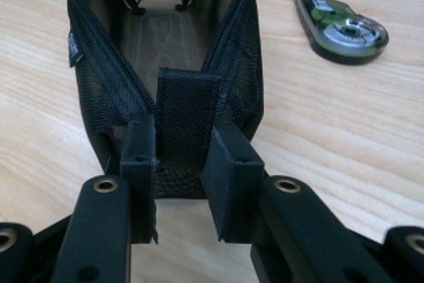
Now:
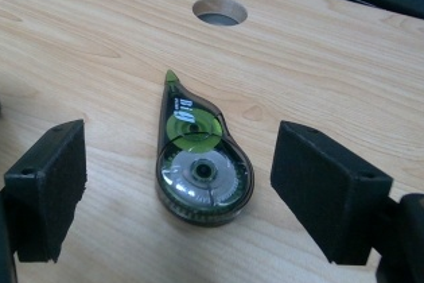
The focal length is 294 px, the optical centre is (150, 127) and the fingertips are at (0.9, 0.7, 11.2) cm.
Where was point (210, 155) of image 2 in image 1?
[351, 23]
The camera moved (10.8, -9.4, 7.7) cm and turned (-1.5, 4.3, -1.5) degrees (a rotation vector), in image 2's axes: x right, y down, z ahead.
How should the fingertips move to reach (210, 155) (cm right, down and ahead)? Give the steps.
In image 1: (351, 23)
Lens distortion: small
Without the rotation = (351, 23) rotated by (1.5, -4.3, 1.5) degrees = (324, 24)
Shift in y = 24 - 155 = -131 px
Pixels from centre = 24 - 127 = -103 px
Depth = (focal length * move down - pixels from centre * move ahead) / shift = (294 * (-9.4) - (-103) * 7.7) / (-131) = (-2763.6 - (-793.1)) / (-131) = -1970.5 / (-131) = 15.0 cm
Right of the camera = (x - centre x) * depth / focal length = (210 - 150) * 15.0 / 294 = 3.1 cm
Down from the camera = (y - centre y) * depth / focal length = (155 - 127) * 15.0 / 294 = 1.4 cm
From the fingertips = (right, down, depth) - fingertips = (3.1, 1.4, 15.0) - (0.9, 0.7, 11.2) = (2.2, 0.7, 3.8) cm
Would closing now pinch that exact spot? no
